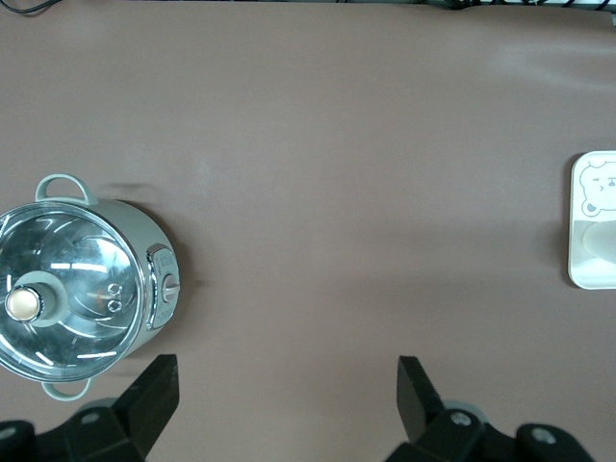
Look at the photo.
At which pixel can you see the tray, and how far away, in mm? Answer: [596, 275], 596 mm
Guess how far the spot at [595, 166] is from the lens. In mm, please. Number only. Answer: 590
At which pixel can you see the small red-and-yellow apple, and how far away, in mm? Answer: Small red-and-yellow apple not visible
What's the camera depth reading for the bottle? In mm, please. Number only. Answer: Not visible
How far back from the lens is the spot at [213, 387]? In mm, please. Number only. Answer: 630
